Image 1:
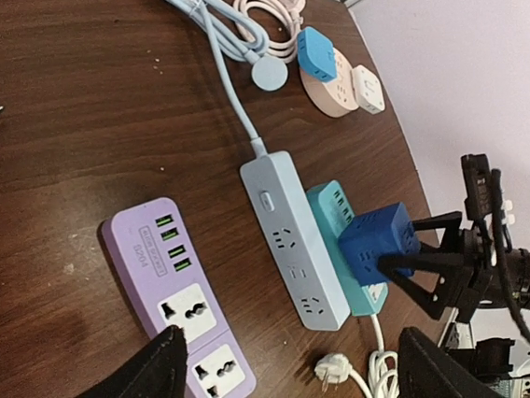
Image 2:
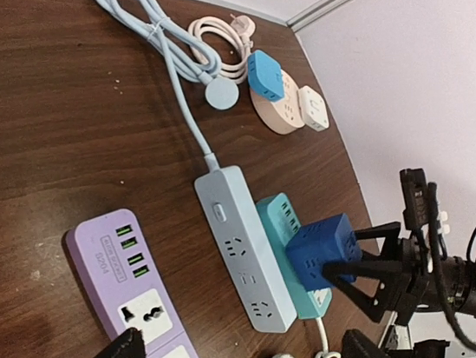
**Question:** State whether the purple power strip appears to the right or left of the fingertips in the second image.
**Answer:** left

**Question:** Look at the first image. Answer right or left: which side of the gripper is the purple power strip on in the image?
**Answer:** left

